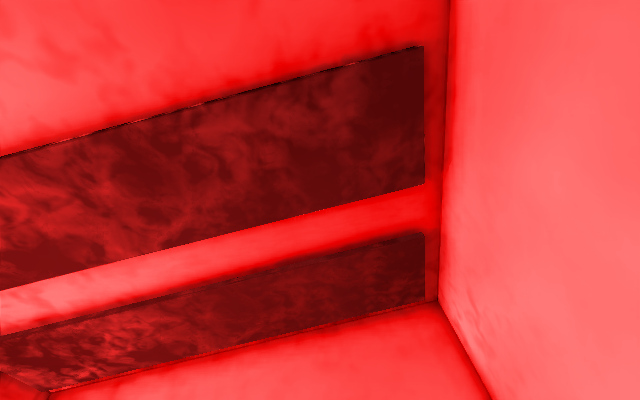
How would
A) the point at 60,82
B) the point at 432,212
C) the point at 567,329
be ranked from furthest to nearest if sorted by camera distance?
the point at 432,212
the point at 60,82
the point at 567,329

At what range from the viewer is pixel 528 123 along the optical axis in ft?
0.594

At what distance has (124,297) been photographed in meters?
0.380

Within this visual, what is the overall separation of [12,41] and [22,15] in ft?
0.076

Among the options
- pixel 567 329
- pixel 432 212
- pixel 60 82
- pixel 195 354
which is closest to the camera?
pixel 567 329

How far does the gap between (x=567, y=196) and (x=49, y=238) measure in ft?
1.486

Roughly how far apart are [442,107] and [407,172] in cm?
7.4

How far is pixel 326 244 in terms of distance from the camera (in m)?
0.369

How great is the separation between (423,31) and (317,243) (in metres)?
0.258

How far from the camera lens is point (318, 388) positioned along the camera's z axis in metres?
0.403

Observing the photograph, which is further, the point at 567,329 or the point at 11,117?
the point at 11,117

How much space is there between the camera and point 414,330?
0.439 metres

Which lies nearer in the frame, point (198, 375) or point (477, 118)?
point (477, 118)

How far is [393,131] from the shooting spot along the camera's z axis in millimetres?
269

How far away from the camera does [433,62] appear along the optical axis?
10.11 inches

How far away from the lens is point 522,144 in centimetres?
19.1

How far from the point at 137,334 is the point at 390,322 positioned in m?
0.384

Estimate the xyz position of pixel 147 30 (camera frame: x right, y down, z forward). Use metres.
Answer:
(-0.137, -0.134, 0.218)

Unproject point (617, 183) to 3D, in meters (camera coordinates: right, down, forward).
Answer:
(0.146, -0.008, 0.136)

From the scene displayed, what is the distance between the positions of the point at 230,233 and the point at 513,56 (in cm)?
31.6

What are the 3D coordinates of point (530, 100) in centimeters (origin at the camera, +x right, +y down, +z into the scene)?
(13.3, -6.3, 17.5)

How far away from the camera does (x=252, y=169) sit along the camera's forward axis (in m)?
0.274

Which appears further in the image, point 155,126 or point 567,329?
point 155,126
